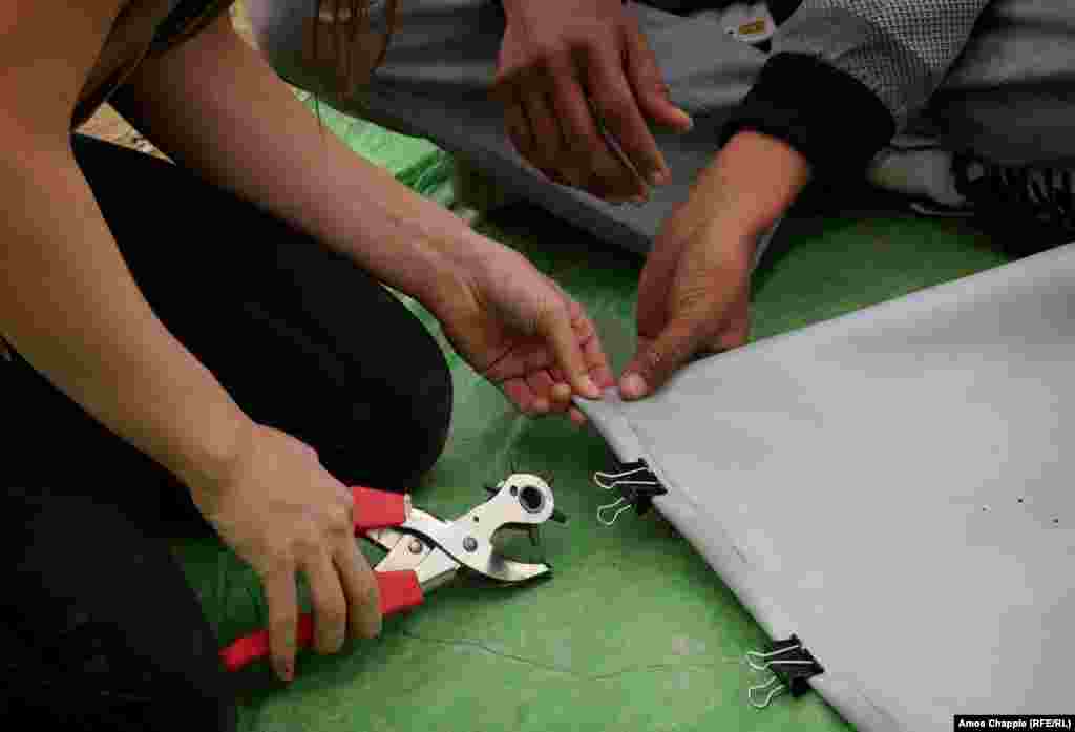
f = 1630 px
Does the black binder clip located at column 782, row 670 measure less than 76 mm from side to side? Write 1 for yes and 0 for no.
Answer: 1
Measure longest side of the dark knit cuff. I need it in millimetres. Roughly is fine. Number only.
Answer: 104
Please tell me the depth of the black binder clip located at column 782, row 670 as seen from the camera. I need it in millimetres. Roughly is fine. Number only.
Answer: 923
